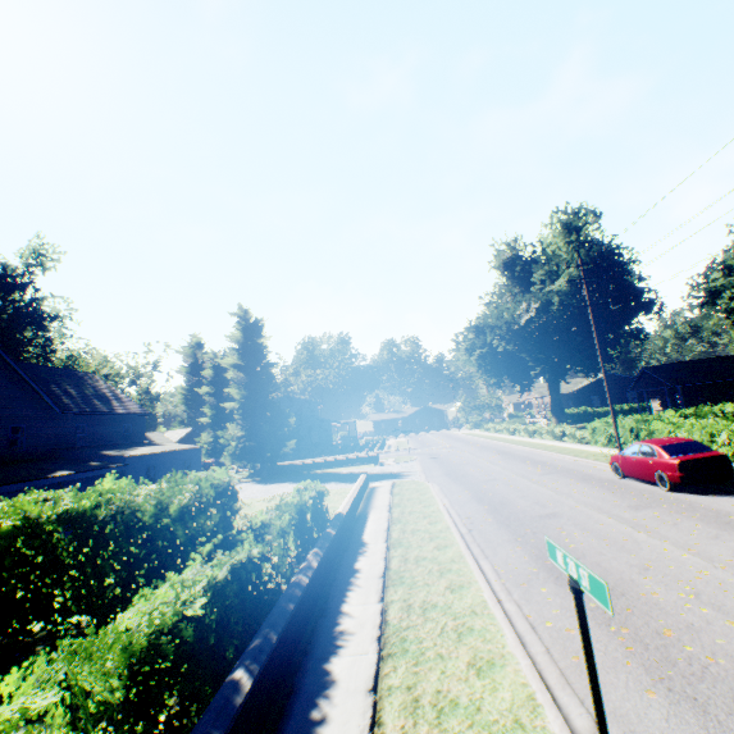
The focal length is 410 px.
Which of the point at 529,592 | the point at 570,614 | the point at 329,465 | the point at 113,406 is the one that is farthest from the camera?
the point at 329,465

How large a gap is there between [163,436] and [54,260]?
34.1m

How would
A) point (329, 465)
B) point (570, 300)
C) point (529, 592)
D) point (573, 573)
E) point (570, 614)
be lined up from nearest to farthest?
point (573, 573) < point (570, 614) < point (529, 592) < point (329, 465) < point (570, 300)

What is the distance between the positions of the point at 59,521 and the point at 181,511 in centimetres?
233

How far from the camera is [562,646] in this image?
6.12 meters

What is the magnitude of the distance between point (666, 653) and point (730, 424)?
1546 cm

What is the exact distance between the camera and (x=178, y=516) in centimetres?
779

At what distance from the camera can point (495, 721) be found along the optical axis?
4.63 m

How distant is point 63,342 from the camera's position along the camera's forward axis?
120ft

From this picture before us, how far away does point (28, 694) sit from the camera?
3.57m

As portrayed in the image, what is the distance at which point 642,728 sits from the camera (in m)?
4.47

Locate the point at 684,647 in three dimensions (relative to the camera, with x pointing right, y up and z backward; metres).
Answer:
(4.37, -3.87, -5.76)

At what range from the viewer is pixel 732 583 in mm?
7401

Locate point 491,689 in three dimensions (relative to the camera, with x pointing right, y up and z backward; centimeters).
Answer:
(155, -404, -516)

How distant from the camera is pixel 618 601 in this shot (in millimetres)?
7235

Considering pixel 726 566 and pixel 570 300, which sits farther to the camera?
pixel 570 300

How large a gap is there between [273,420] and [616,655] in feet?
111

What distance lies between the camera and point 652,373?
4020cm

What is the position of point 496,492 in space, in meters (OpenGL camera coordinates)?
(5.53, -5.41, -17.74)

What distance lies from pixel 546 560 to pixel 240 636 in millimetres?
6887

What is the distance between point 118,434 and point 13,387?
9612 mm

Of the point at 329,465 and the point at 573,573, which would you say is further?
the point at 329,465

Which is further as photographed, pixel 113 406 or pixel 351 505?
pixel 113 406
